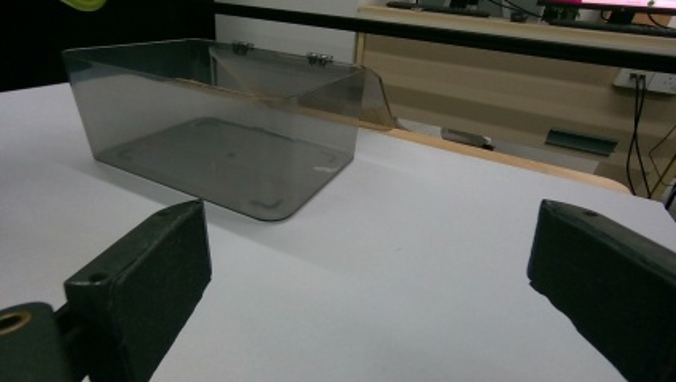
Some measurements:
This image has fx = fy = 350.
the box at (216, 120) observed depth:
243 mm
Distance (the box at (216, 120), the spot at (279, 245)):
100 mm
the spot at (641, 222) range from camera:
318 mm
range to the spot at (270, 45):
1627 mm
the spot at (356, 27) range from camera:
1139 mm
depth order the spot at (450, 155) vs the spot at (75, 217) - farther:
the spot at (450, 155)
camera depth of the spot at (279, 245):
247 mm
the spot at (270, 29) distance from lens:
1587 mm
